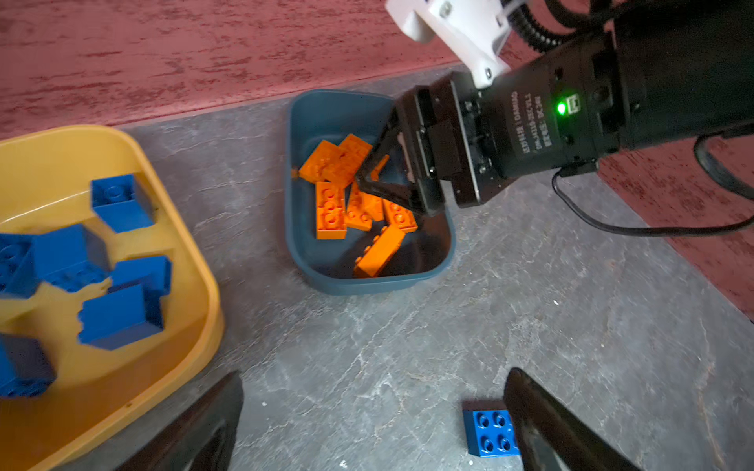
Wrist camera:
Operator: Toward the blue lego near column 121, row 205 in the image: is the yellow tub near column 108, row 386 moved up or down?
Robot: up
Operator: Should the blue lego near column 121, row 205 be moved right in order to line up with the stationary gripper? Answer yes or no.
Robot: Yes
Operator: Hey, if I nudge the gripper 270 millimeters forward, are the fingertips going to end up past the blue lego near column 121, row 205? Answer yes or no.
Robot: Yes
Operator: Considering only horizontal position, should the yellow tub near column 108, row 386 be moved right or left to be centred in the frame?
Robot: right
